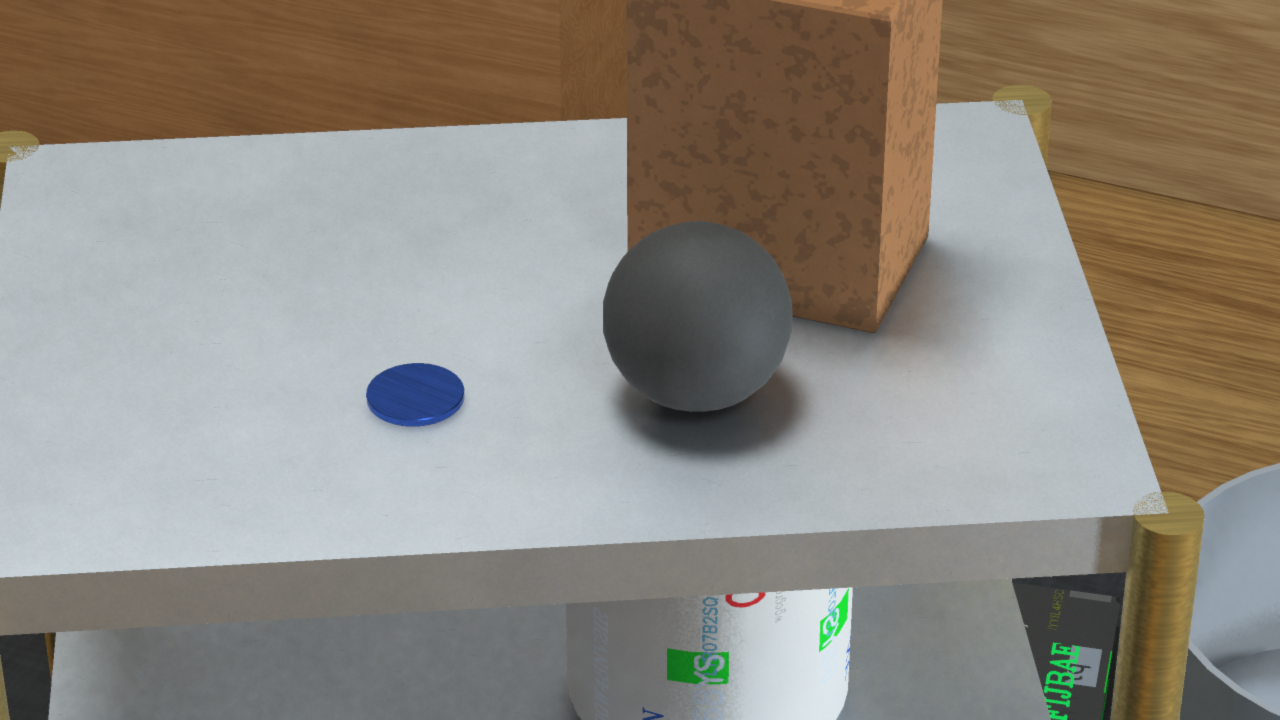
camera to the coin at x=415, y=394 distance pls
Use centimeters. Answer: It's roughly 75 cm from the lens.
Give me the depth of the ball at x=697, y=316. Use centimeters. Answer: 72 cm, roughly.
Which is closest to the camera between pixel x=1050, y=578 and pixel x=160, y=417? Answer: It looks like pixel x=160, y=417 is nearer.
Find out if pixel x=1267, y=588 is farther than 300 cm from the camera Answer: no
